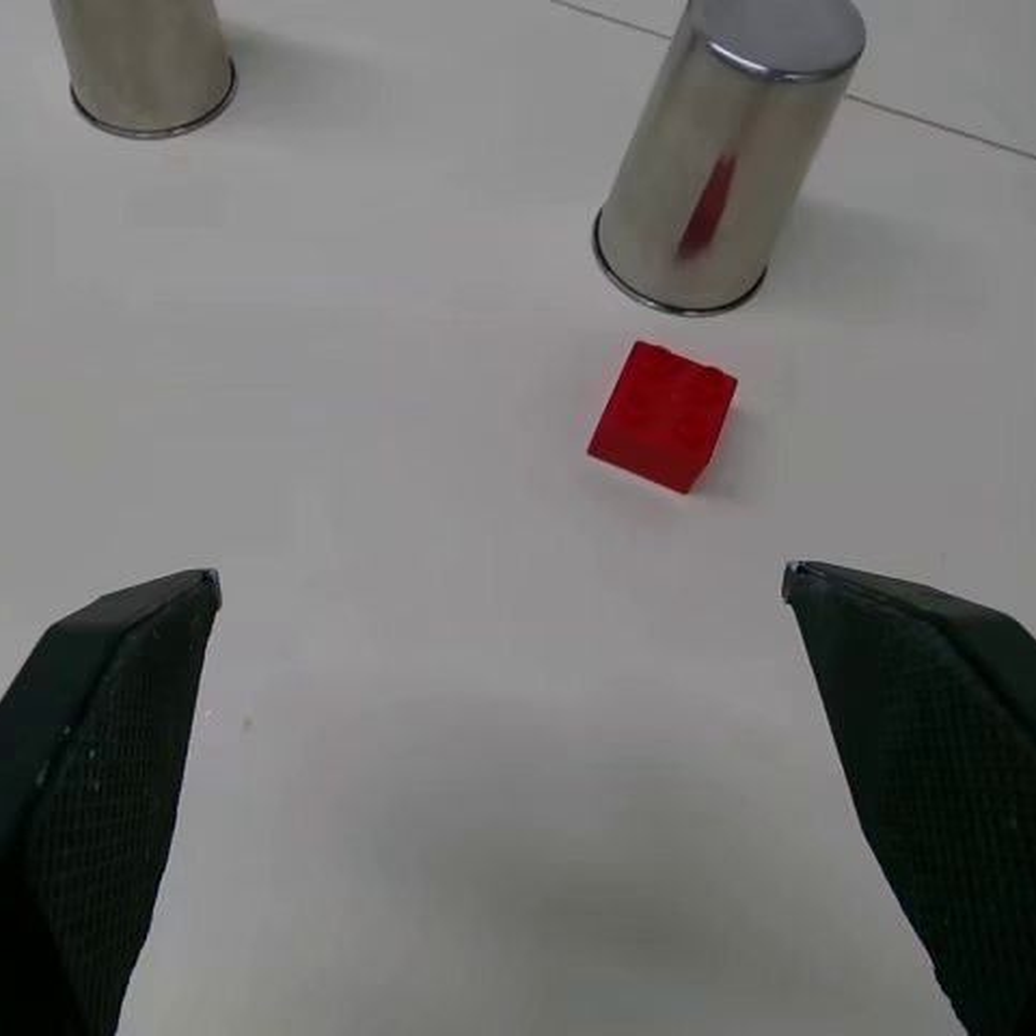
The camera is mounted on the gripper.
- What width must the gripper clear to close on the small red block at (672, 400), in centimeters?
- About 3.1cm.
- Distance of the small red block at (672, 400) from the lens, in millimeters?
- Roughly 239mm from the viewpoint.
